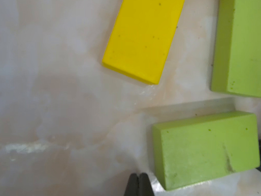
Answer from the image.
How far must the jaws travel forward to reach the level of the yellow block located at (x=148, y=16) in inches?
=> Approximately 1.1 inches.
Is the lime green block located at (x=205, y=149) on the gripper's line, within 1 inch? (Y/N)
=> N
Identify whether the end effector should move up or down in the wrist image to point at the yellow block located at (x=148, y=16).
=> Camera frame says up.
